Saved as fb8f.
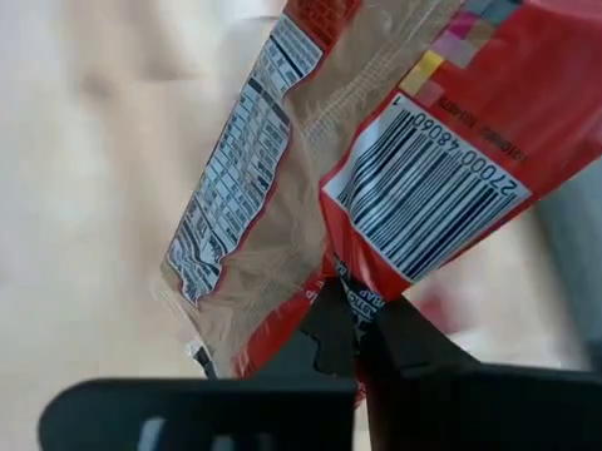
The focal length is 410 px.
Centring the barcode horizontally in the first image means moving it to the left.
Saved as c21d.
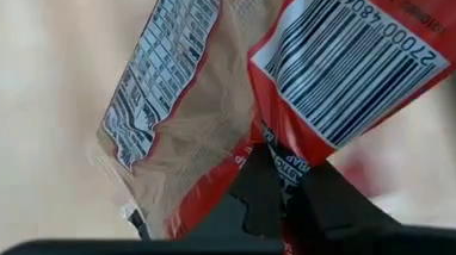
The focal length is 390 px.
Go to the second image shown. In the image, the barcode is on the right.
